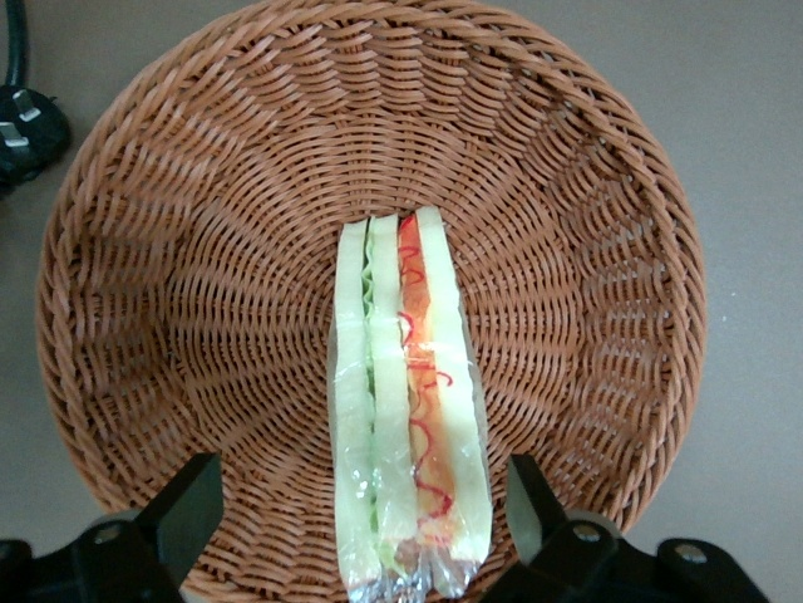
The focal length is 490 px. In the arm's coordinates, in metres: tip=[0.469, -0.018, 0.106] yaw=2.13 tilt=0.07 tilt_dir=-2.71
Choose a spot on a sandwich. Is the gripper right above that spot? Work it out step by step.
Sandwich: pixel (404, 402)
Where the gripper would land: (368, 464)
Gap right in the image ~ 0.013 m
Gap up in the image ~ 0.018 m
Image right, in the arm's axes = (cos(yaw), sin(yaw)) = (cos(2.13), sin(2.13)) = (-0.531, 0.848)
Image up, in the arm's axes = (-sin(yaw), cos(yaw)) = (-0.848, -0.531)
Move = gap right * image right + gap up * image up = 0.013 * (-0.531, 0.848) + 0.018 * (-0.848, -0.531) = (-0.022, 0.001) m
Goal = tip + move = (0.469, -0.018) + (-0.022, 0.001) = (0.447, -0.017) m
Length of the move = sqrt((-0.022)**2 + 0.001**2) = 0.022 m
Lined up (within 0.02 m)? 0.022 >= 0.02, so no
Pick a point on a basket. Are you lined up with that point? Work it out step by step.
Basket: pixel (164, 251)
Where the gripper would land: (368, 464)
Gap right in the image ~ -0.108 m
Gap up in the image ~ 0.073 m
Image right, in the arm's axes = (cos(yaw), sin(yaw)) = (cos(2.13), sin(2.13)) = (-0.531, 0.848)
Image up, in the arm's axes = (-sin(yaw), cos(yaw)) = (-0.848, -0.531)
Move = gap right * image right + gap up * image up = -0.108 * (-0.531, 0.848) + 0.073 * (-0.848, -0.531) = (-0.005, -0.130) m
Goal = tip + move = (0.469, -0.018) + (-0.005, -0.130) = (0.464, -0.148) m
Length of the move = sqrt((-0.005)**2 + (-0.130)**2) = 0.130 m
Lined up (within 0.02 m)? 0.130 >= 0.02, so no
